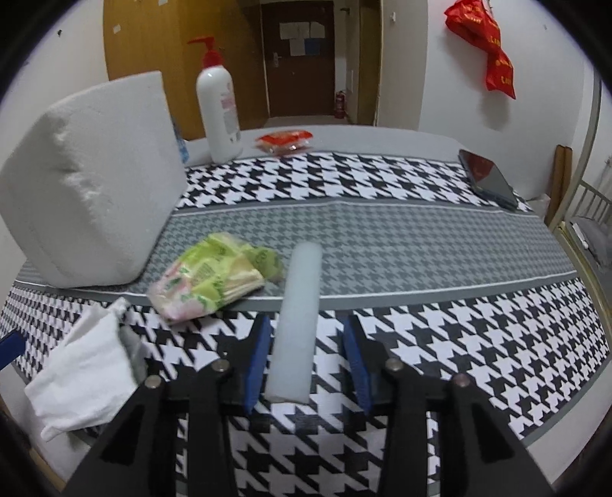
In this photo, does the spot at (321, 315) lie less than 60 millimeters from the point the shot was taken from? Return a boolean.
False
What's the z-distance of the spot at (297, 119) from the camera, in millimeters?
3066 millimeters, roughly.
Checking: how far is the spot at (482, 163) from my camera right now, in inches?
It's 11.4 inches away.
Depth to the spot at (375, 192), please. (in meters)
0.237 meters from the camera.
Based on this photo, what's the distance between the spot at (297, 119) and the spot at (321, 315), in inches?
roughly 142.8 inches
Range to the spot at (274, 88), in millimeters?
Depth: 2886 millimeters.
